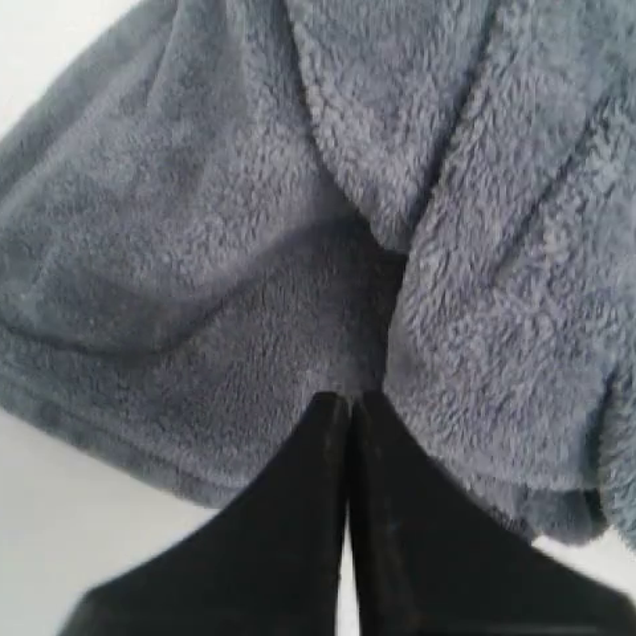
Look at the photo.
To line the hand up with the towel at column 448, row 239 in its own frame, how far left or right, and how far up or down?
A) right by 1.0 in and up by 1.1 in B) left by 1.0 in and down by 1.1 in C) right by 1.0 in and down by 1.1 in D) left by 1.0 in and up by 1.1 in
A
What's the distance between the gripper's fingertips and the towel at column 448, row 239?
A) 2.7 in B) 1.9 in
A
